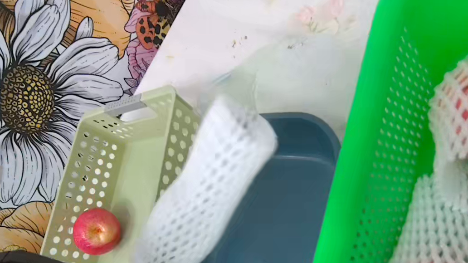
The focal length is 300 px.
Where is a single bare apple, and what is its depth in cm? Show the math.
Position in the image: (98, 231)
Edges: (73, 231), (121, 231)
Span in the image = 121 - 73 = 48 px
Actual span: about 6.2 cm
Distance = focal length * actual span / span in the image = 300 * 6.2 / 48 = 38.8 cm
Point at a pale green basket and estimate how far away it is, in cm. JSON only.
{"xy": [101, 153], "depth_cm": 48.2}
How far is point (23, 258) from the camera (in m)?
0.214
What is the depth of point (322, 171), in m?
0.300
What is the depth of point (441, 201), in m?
0.205
